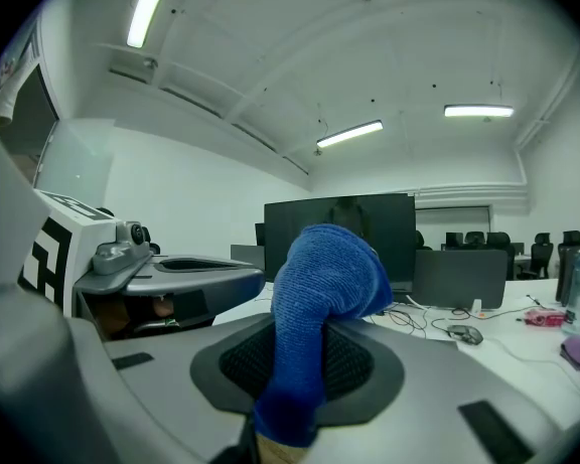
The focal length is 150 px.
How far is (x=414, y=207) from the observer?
43.3 cm

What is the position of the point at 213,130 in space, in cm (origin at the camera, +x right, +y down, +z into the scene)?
(-145.0, -192.5, 243.9)

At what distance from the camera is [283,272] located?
10.1 centimetres

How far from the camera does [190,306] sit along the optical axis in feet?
0.271

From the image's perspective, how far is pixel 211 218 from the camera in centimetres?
233.3

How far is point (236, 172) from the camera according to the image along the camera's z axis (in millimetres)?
2726

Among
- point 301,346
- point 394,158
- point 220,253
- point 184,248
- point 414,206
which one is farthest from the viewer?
point 394,158

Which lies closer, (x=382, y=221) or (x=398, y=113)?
(x=382, y=221)

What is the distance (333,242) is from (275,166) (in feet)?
12.203

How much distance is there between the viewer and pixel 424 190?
7.616 ft

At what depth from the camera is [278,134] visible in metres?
3.168

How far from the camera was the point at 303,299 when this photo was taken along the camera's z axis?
3.43 inches

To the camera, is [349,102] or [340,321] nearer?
[340,321]

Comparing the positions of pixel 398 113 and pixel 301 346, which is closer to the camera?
pixel 301 346

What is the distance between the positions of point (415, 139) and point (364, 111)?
4.467ft

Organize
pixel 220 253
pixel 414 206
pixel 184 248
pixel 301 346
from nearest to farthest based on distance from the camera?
pixel 301 346 < pixel 414 206 < pixel 184 248 < pixel 220 253

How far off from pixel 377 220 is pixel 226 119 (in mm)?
3364

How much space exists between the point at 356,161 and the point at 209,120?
334.1 cm

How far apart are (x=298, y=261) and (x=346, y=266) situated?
0.109ft

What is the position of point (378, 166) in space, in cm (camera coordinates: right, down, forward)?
(199.9, -152.4, 302.8)

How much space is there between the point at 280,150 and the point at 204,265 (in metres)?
3.962

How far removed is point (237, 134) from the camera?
273.6 centimetres

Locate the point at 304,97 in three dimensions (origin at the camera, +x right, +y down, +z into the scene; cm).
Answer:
(22.1, -233.7, 213.5)
